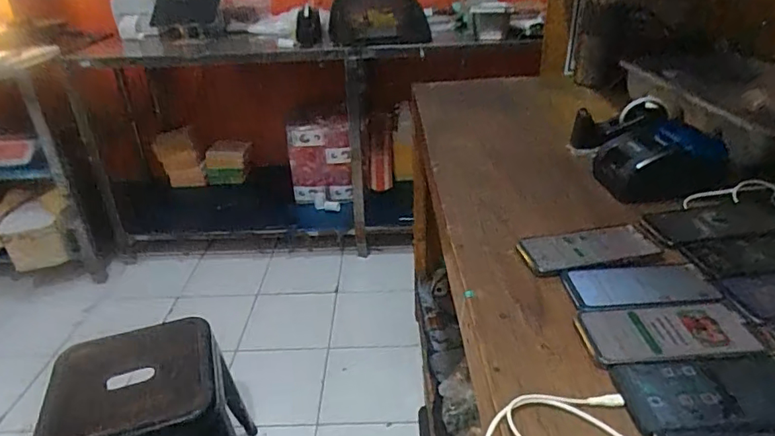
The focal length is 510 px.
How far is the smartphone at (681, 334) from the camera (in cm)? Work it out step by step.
Opposite edges: (582, 338), (746, 326)
Physical span parallel to the image plane ≈ 16.8 cm
Apparent span = √((746 − 582)² + (338 − 326)²) = 164 px
Distance from the camera = focal length × physical span / apparent span = 510 × 16.8 / 164 = 52.2 cm
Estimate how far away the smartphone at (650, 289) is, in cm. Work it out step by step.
Opposite edges: (567, 290), (708, 282)
Physical span parallel to the image plane ≈ 16.2 cm
Apparent span = √((708 − 567)² + (290 − 282)²) = 141 px
Distance from the camera = focal length × physical span / apparent span = 510 × 16.2 / 141 = 58.6 cm
